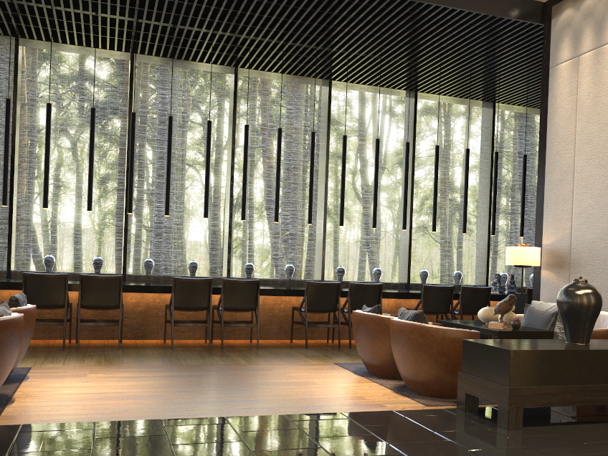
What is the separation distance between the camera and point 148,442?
3446 mm

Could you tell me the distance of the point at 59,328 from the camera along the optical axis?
25.1 feet

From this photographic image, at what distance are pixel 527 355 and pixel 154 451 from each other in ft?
7.90

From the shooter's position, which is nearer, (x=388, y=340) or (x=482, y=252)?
(x=388, y=340)

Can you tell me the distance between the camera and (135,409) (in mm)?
4217

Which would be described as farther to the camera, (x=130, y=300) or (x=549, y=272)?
(x=130, y=300)

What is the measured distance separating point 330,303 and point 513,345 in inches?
150

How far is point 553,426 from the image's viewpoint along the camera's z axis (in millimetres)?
4122

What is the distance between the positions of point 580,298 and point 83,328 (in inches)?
226

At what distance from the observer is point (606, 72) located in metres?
6.53

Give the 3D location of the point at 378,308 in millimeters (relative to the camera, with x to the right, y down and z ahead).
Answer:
(691, 745, 5814)

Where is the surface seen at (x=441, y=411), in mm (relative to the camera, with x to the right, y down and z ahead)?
(982, 1315, 4453)

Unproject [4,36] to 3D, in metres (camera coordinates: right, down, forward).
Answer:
(-4.02, -2.56, 8.77)

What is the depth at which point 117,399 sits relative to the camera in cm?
453

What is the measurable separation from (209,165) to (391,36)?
112 inches

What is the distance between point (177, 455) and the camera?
3.22 m

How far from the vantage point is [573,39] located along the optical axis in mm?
7039

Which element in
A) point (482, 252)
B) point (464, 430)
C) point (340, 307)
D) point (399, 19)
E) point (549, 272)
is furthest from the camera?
point (482, 252)

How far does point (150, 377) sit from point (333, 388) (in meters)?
1.58

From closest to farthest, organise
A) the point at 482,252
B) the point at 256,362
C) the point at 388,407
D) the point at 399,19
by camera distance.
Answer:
the point at 388,407, the point at 256,362, the point at 399,19, the point at 482,252

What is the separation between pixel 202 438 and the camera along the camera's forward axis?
3558mm

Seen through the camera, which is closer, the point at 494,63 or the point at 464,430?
the point at 464,430

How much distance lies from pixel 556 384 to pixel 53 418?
3.26 metres
